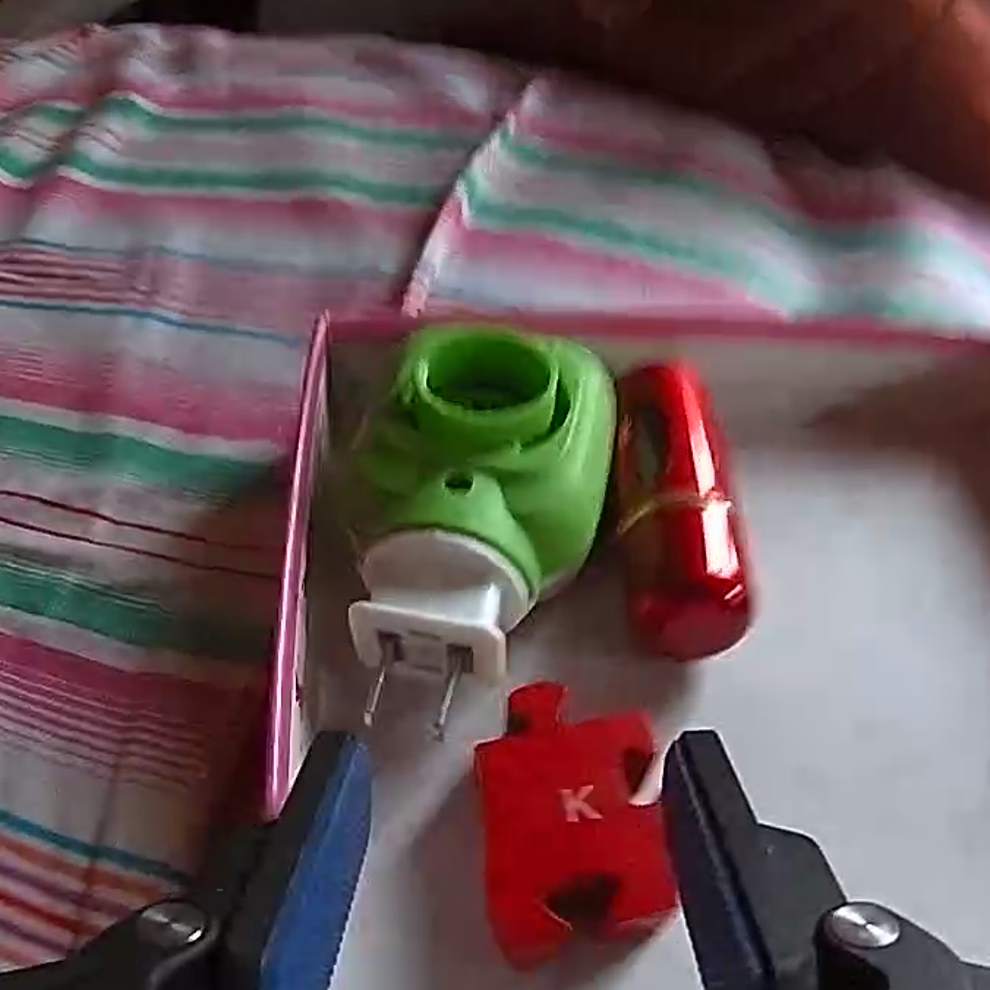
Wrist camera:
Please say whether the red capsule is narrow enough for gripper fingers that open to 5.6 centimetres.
Yes
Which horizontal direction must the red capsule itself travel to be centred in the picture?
Left
